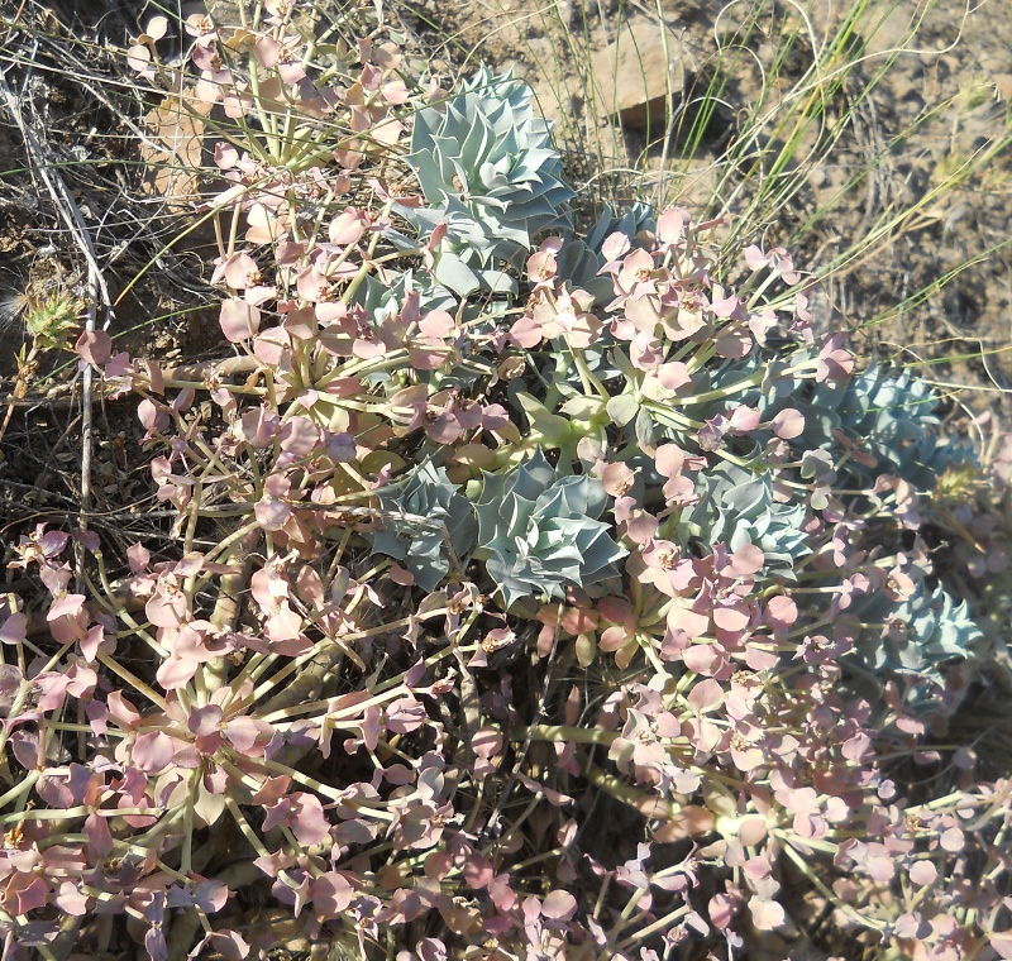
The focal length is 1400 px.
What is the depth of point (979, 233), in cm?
84.9
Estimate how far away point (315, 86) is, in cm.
59.8
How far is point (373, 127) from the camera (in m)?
0.595
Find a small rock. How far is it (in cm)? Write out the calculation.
Position in the image: (640, 75)
Opposite edges: (621, 122), (660, 28)
Size in pixels = sqrt((660 - 621)^2 + (122 - 28)^2) = 102 px
Actual size: about 5.5 cm
Depth = focal length * actual size / size in pixels = 1400 * 5.5 / 102 = 75.5 cm
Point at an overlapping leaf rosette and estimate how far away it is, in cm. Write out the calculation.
Position in the image: (485, 178)
Opposite edges: (477, 287), (490, 72)
Size in pixels = sqrt((490 - 477)^2 + (287 - 72)^2) = 215 px
Actual size: about 9.1 cm
Depth = focal length * actual size / size in pixels = 1400 * 9.1 / 215 = 59.3 cm
